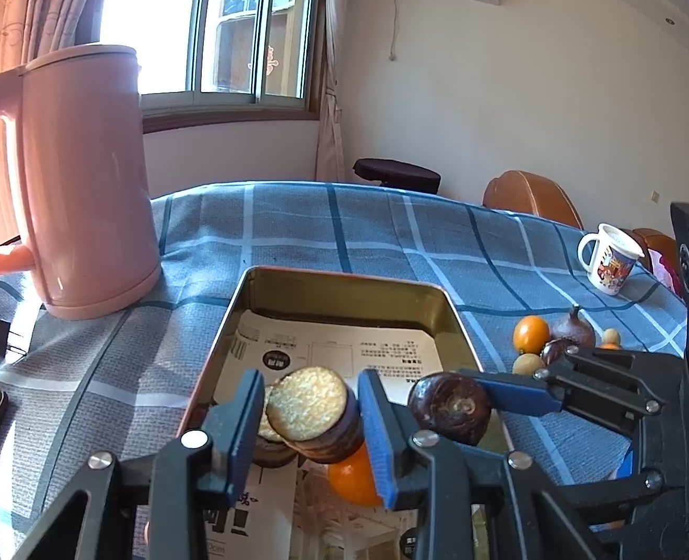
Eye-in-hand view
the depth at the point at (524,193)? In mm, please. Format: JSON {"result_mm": 1331}
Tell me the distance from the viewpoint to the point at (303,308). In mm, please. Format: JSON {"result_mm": 249}
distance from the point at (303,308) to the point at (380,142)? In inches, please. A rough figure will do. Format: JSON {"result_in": 96}
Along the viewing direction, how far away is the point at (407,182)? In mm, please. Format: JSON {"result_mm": 1983}
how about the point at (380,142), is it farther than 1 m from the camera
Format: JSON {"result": true}
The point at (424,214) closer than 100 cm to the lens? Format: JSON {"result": true}
